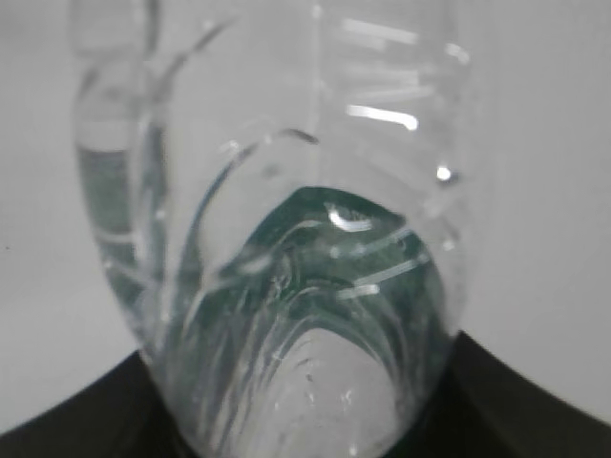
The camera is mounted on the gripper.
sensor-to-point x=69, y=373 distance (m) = 0.35
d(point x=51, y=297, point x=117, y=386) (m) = 0.28
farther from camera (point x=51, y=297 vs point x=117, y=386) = point x=51, y=297
